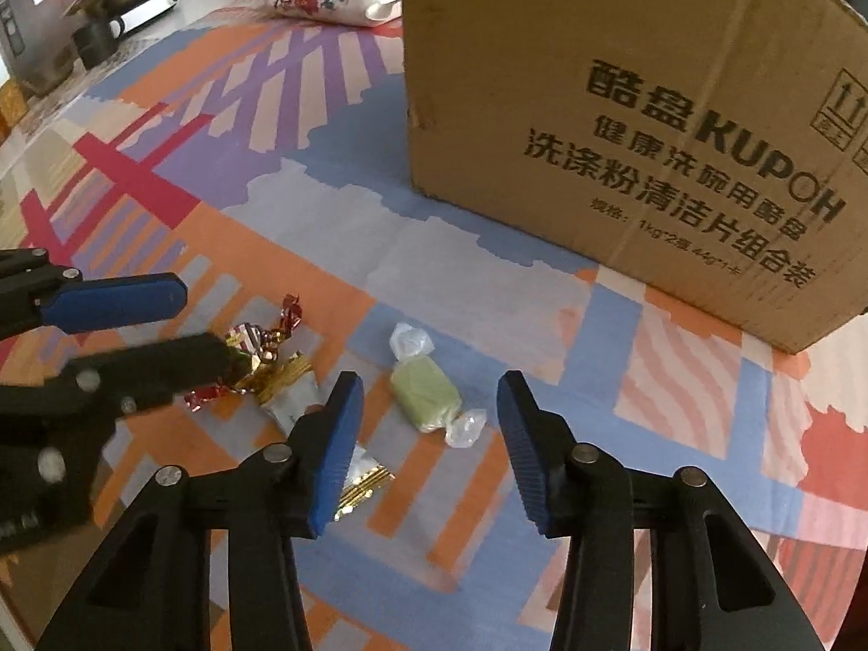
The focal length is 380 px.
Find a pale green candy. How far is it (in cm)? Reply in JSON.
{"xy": [429, 400], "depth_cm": 12.3}
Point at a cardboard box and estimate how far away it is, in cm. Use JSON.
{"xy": [629, 84], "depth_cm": 9.2}
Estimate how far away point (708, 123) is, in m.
0.086
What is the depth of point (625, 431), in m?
0.123
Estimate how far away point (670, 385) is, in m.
0.132
